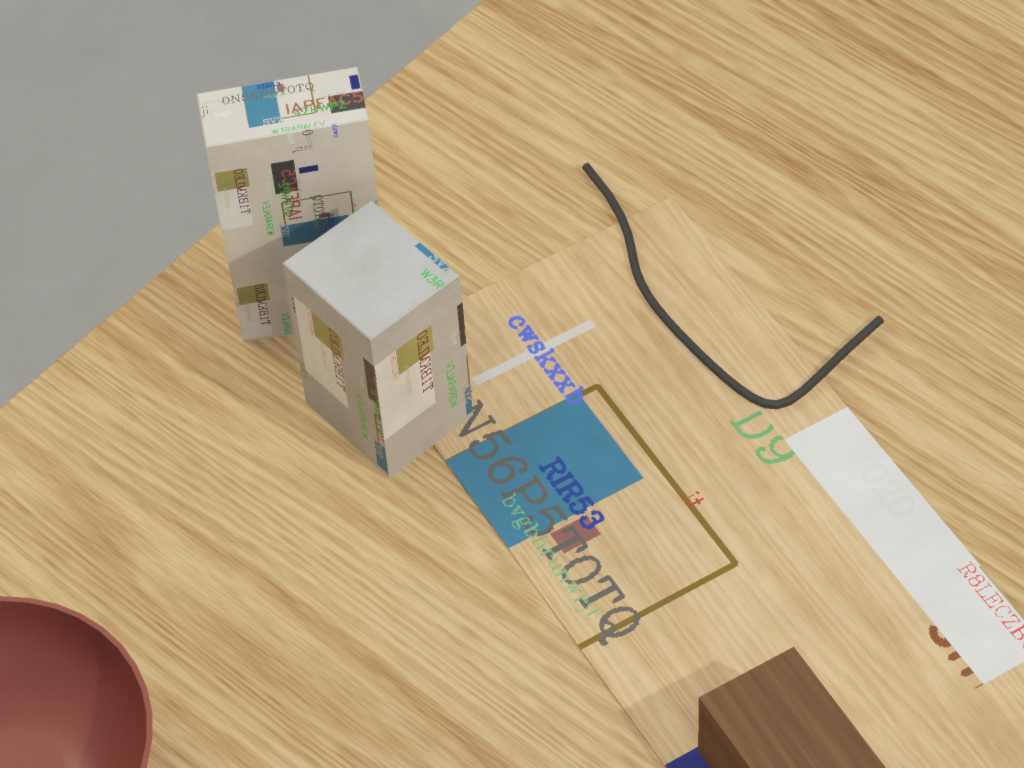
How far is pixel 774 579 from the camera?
1.578 metres

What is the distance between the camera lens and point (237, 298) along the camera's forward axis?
1661 millimetres

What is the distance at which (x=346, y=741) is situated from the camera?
5.027 feet

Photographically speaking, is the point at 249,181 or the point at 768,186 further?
the point at 768,186

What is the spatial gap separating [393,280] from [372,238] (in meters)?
0.032

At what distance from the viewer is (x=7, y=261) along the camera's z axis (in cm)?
296.4

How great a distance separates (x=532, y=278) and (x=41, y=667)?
1.226 feet

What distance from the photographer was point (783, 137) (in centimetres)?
177.0

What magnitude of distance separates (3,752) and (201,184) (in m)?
1.535

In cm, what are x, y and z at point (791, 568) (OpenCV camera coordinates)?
(15.1, 10.0, 158.2)

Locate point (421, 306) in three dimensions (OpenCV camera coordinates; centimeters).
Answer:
(-4.8, -4.1, 154.3)

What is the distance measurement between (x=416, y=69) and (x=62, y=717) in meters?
0.496

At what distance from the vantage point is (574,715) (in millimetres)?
1536

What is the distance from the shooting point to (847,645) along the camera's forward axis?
1551mm

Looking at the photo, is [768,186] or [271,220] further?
[768,186]

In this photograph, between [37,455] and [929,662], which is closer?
[929,662]

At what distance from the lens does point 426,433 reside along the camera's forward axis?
1.628 metres

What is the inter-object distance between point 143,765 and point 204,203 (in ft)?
5.177

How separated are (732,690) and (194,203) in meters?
1.621

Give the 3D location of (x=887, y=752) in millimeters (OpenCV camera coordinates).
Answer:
(194, 191, 1512)

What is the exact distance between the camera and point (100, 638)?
4.999 feet
